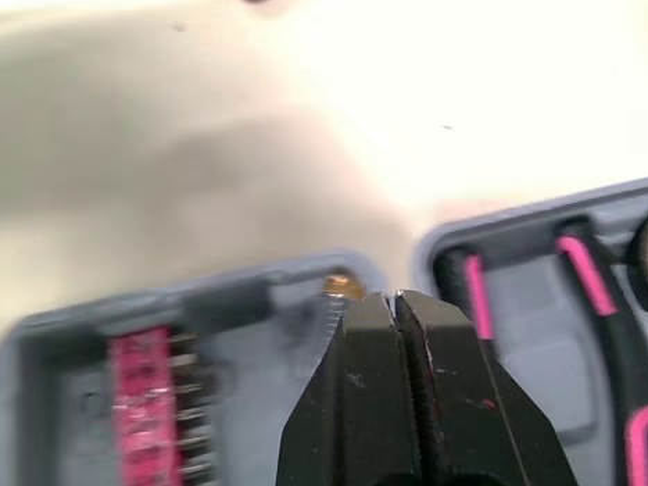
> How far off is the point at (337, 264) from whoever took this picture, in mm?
165 mm
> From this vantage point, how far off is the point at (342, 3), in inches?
9.2 in
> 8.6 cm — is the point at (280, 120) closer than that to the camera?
nope
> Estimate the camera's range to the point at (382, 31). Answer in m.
0.227 m
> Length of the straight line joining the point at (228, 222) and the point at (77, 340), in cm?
6.2 cm
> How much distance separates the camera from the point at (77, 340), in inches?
6.7 in
